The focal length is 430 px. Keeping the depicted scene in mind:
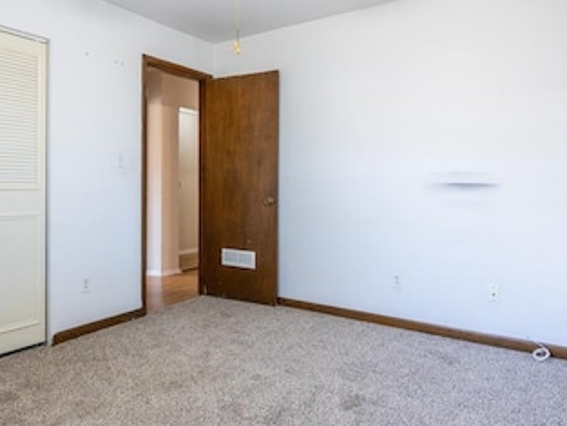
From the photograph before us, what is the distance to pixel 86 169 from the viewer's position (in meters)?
3.14

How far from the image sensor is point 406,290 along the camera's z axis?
11.4 ft

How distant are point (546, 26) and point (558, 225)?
4.24 feet

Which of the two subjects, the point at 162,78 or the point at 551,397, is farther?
the point at 162,78

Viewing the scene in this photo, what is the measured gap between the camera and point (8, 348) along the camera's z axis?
8.79ft

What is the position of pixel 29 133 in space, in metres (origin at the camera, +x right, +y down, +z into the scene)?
(-1.74, -0.55, 2.76)

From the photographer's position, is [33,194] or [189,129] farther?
[189,129]

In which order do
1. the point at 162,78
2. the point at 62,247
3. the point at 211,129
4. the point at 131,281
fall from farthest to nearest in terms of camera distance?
the point at 162,78 → the point at 211,129 → the point at 131,281 → the point at 62,247

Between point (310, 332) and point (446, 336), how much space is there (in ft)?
3.19

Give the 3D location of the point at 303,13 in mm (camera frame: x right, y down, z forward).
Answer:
(139, -1675, 3594)

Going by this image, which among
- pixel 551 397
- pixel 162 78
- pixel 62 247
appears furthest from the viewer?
pixel 162 78

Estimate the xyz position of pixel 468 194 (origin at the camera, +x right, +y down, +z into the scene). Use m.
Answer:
(1.28, -0.14, 3.25)

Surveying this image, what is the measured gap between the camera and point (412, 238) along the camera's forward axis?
3.45m

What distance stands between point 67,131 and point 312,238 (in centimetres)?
217

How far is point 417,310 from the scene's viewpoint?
136 inches

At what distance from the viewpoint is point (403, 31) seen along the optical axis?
3397 millimetres

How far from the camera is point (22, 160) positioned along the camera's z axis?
2728 millimetres

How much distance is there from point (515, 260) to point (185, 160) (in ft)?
13.7

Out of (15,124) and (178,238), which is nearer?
(15,124)

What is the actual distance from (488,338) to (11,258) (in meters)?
3.27

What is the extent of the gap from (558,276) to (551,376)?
2.12 ft

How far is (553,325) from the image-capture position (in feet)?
9.96

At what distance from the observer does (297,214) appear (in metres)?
3.94
